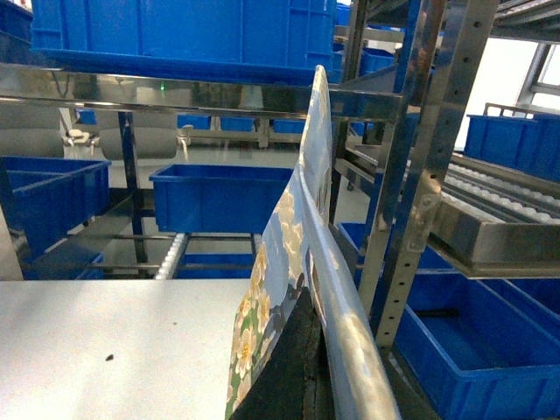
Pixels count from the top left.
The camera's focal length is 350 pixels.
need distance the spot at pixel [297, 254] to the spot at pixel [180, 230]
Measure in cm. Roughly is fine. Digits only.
100
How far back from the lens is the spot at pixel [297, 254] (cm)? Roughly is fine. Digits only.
12
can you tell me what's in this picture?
a long, pointed, multicoloured object sticks up in front of a pale surface, with metal frames and several blue bins behind it.
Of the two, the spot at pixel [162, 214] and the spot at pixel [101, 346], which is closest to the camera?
spot at pixel [101, 346]
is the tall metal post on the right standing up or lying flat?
it's standing up.
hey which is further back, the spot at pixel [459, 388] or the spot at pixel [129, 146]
spot at pixel [129, 146]
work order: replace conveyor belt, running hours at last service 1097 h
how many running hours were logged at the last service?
it had 1097 hours logged.
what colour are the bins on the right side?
they're blue.
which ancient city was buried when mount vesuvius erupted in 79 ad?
pompeii was buried by that eruption, along with nearby towns like herculaneum.
